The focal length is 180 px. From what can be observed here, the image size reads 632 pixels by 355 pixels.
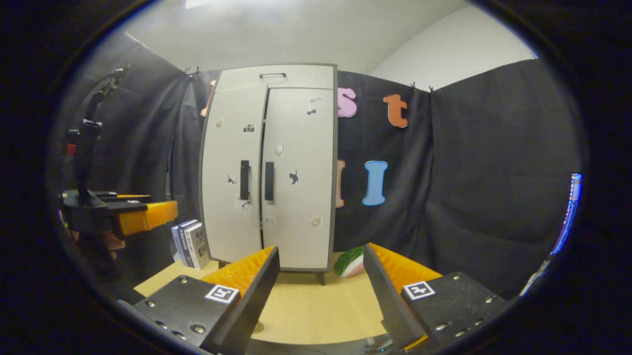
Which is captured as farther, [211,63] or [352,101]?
[211,63]

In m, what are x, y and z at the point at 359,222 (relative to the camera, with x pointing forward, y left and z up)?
(1.053, -0.273, -0.323)

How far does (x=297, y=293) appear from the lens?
63.1 centimetres

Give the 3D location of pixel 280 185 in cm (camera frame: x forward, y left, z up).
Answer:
(60.6, 12.3, -3.1)

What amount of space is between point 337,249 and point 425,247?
2.195 ft

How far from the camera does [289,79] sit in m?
0.609

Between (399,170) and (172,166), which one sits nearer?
(172,166)

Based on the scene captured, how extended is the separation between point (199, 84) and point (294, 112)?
2.548 feet

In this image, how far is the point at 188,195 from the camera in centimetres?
79.1

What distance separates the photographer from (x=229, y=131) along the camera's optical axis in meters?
0.574

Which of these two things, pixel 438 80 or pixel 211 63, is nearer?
pixel 438 80

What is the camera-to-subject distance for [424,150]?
1.058 metres

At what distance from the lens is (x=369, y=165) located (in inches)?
40.88

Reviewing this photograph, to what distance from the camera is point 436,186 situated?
1.021m

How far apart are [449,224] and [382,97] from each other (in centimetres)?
106.2

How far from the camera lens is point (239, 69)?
0.583m

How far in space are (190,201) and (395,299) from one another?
105.0cm
